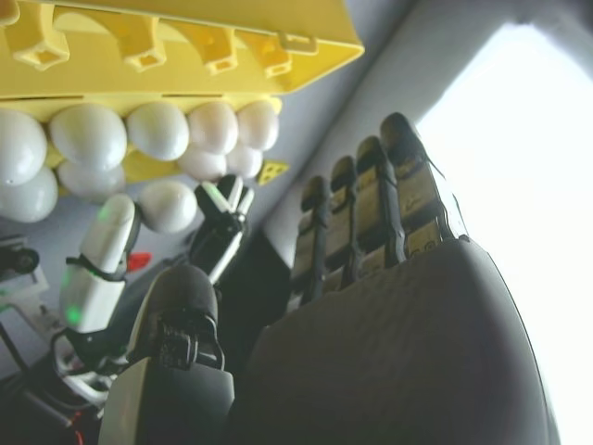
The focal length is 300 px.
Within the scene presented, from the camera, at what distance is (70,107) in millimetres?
164

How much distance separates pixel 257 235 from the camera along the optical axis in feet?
2.084

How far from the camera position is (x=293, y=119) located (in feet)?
1.130

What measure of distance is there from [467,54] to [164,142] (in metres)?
0.275

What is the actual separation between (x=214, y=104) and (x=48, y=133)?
0.331 ft

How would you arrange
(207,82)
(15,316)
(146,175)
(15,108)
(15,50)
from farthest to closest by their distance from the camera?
(15,316) > (146,175) > (207,82) > (15,108) > (15,50)

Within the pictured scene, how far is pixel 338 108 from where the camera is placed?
1.251ft

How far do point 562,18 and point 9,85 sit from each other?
37.1 centimetres

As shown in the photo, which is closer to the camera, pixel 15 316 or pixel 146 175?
pixel 146 175

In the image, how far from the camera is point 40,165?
0.165 meters

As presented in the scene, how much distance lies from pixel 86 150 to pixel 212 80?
9.2cm

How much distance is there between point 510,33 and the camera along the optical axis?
0.254 metres

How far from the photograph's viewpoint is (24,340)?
1.387 ft

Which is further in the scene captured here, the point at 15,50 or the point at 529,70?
the point at 529,70

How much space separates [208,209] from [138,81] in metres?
0.104

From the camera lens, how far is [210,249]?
10.17 inches

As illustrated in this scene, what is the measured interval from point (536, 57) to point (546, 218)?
0.159m

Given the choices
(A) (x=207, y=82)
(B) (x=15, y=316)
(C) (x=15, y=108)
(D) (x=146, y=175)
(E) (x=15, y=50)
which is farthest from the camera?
(B) (x=15, y=316)

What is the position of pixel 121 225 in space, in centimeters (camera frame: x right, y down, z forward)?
(-13.3, -0.4, 20.7)

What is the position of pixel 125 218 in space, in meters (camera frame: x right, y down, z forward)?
(-0.130, -0.009, 0.207)

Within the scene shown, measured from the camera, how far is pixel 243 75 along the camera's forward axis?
0.730ft

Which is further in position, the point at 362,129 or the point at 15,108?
the point at 362,129

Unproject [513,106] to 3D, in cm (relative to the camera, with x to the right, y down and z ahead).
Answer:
(18.8, -11.8, 28.0)
